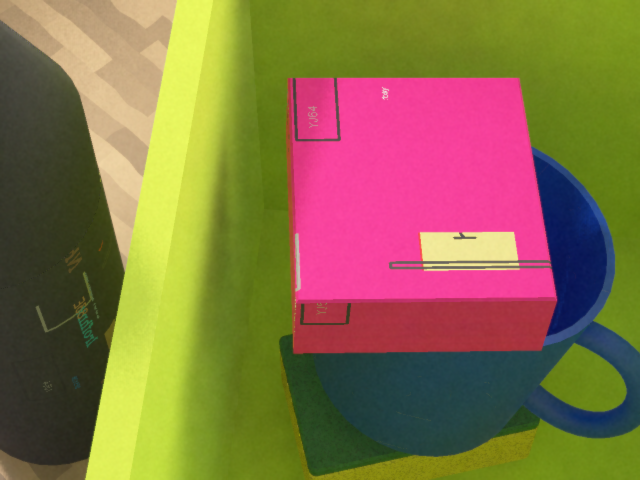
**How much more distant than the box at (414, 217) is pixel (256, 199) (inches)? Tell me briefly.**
I'd say 6.8 inches.

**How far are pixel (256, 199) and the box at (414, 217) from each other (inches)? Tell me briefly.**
About 7.1 inches, straight-line.

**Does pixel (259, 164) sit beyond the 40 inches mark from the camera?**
no

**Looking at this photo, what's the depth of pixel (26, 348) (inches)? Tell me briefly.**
Around 19.4 inches.

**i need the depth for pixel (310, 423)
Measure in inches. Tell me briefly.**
Close to 21.6 inches.

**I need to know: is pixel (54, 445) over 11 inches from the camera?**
yes

